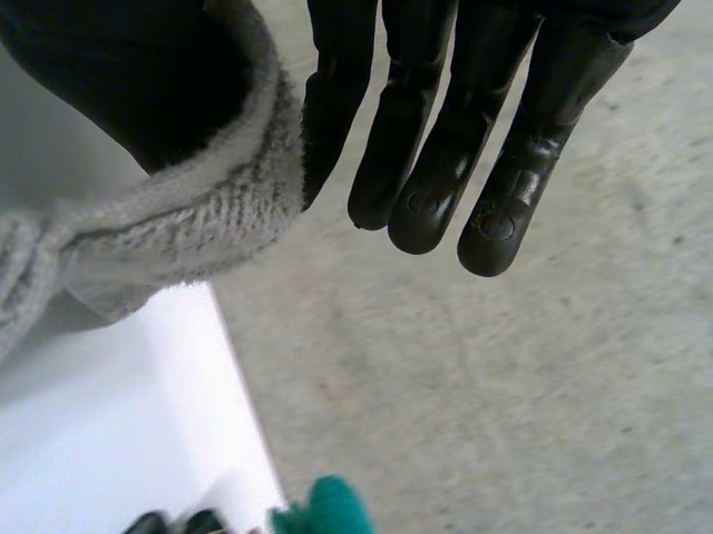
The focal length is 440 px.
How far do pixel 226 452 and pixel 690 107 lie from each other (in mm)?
694

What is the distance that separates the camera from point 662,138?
53.6cm

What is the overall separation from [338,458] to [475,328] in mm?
260

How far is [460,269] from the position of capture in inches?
22.58

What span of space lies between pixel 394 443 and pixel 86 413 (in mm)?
391

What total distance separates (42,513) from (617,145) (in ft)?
2.184

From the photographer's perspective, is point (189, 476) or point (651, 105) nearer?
point (189, 476)

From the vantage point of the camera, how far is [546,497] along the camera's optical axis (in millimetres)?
569

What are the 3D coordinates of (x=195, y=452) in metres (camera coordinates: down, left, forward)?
(0.195, 0.162, 0.450)

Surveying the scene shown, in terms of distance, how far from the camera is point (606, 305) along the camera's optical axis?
55.1cm

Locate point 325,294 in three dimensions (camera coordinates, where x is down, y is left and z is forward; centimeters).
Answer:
(4.2, 3.6, 59.8)

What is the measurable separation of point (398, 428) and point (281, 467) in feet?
0.578

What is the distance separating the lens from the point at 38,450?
286 mm

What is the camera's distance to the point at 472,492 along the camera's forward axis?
1.907ft

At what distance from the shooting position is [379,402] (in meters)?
0.594

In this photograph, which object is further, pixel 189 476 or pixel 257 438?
pixel 257 438

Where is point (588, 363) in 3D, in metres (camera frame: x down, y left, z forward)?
(0.128, -0.301, 0.556)

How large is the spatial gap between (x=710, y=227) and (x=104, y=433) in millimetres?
685

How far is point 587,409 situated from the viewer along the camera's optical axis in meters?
0.558

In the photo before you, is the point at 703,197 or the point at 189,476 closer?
the point at 189,476

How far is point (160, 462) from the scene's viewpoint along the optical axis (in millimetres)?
395
